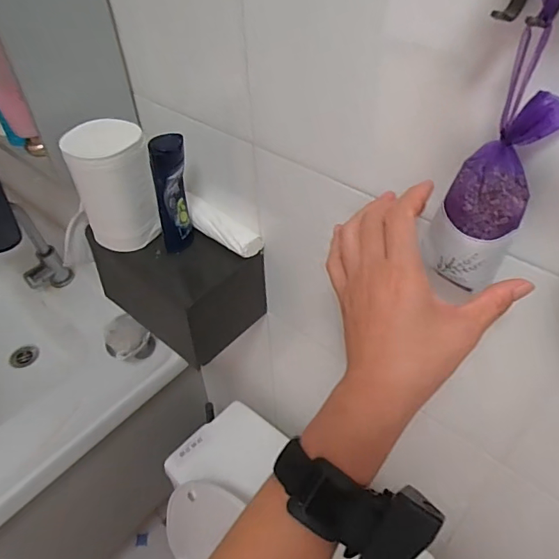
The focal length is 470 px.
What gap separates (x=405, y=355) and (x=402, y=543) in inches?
4.30

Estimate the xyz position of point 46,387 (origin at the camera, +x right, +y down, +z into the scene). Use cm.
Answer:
(-56.2, 26.1, 113.0)

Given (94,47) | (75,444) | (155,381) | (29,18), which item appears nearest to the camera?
(29,18)

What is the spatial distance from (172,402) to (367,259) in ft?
2.469

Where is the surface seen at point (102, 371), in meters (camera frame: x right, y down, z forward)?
(-0.343, 0.177, 0.906)

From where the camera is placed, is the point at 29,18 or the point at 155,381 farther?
the point at 155,381

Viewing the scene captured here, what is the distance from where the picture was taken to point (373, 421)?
275 mm

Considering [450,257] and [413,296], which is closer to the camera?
[413,296]

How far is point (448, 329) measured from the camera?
11.46 inches

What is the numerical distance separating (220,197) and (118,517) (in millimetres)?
842

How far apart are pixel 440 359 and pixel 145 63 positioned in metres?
0.474

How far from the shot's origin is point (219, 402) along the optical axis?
39.98 inches

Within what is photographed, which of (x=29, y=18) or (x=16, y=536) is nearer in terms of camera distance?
(x=29, y=18)

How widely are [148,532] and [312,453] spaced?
1.380m

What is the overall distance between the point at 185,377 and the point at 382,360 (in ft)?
2.384

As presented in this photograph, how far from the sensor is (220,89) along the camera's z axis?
0.629 meters

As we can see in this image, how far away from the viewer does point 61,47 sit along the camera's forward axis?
48.3cm

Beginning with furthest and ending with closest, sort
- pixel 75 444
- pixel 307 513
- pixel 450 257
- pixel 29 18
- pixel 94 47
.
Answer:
pixel 75 444 → pixel 94 47 → pixel 29 18 → pixel 450 257 → pixel 307 513

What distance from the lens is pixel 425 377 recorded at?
28.3 cm

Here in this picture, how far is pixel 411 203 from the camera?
301 mm

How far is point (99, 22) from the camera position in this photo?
498 mm

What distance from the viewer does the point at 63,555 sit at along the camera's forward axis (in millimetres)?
971

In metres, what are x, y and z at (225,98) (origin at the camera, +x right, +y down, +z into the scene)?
(-0.073, -0.244, 0.634)
